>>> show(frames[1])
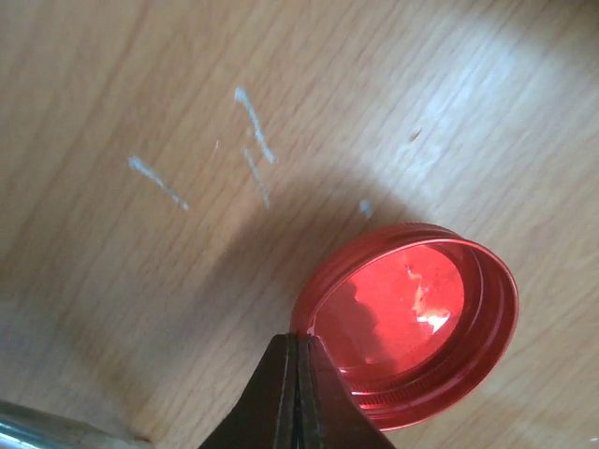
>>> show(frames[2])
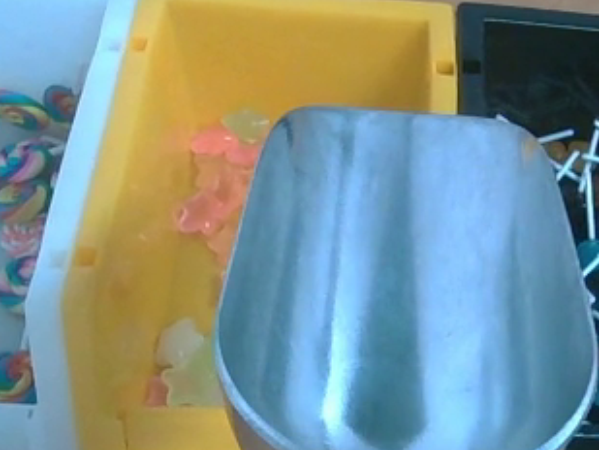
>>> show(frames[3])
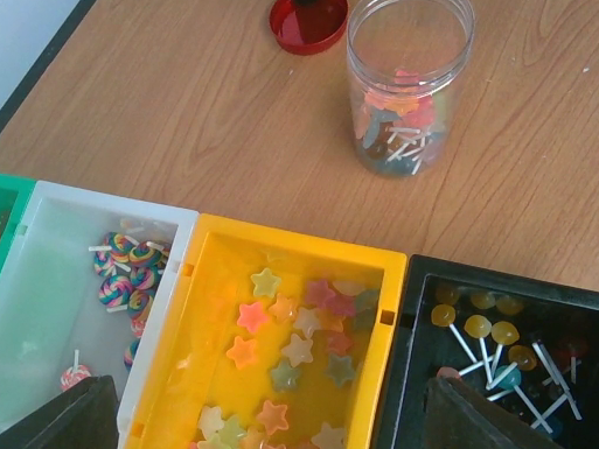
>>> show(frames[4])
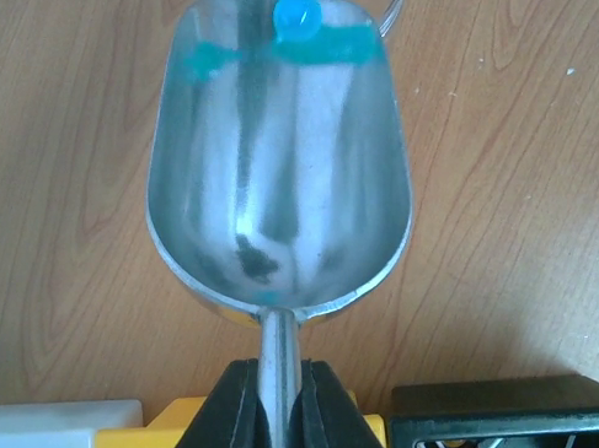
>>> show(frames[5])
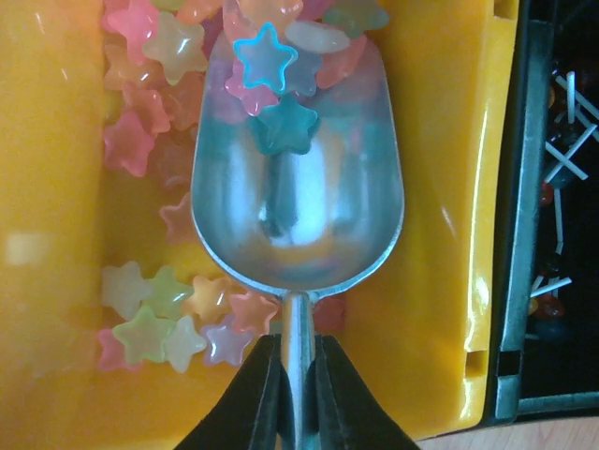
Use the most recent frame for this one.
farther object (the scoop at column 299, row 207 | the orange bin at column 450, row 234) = the scoop
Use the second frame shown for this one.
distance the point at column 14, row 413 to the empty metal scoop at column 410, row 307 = 17.9 centimeters
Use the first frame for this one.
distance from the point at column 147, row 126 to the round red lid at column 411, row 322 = 9.5 centimeters
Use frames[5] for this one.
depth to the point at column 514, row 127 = 8.8 centimeters
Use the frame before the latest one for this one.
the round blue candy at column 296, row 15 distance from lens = 13.5 centimeters
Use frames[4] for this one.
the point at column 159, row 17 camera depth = 28.6 centimeters
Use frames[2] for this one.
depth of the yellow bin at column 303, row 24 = 30.2 centimeters
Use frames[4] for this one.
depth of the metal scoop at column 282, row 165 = 11.7 centimeters
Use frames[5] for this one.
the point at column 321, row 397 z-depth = 6.8 centimeters
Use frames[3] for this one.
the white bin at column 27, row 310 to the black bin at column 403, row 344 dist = 24.0 centimeters
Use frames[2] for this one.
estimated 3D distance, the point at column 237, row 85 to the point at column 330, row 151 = 18.7 centimeters
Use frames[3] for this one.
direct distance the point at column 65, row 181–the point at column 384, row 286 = 29.5 centimeters
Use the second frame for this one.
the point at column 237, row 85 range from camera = 32.7 centimeters
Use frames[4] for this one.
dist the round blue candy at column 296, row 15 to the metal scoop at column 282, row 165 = 4.9 centimeters
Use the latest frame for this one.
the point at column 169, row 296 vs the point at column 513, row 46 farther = the point at column 169, row 296
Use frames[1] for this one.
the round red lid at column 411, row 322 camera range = 11.4 centimeters
